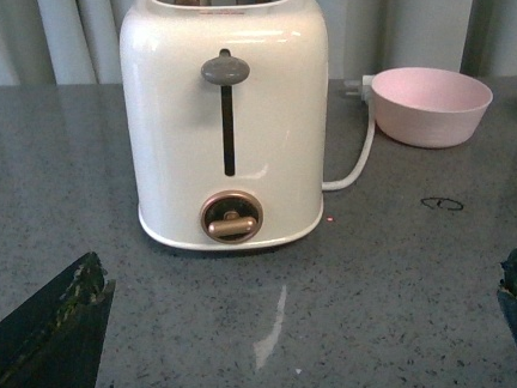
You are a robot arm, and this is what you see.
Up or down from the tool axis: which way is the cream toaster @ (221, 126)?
down
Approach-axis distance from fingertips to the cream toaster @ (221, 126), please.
approx. 0.161 m
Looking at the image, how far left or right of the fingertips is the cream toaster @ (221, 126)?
left by 0.025 m
